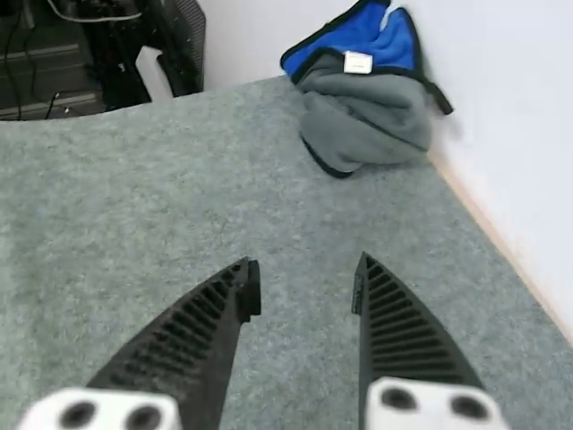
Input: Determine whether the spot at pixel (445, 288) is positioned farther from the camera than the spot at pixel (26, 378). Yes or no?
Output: Yes.
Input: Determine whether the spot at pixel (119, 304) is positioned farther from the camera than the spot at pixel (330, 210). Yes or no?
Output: No.
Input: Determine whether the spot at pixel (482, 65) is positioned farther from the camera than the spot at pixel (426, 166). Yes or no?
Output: No.
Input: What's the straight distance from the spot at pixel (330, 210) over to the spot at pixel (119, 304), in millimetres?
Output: 194
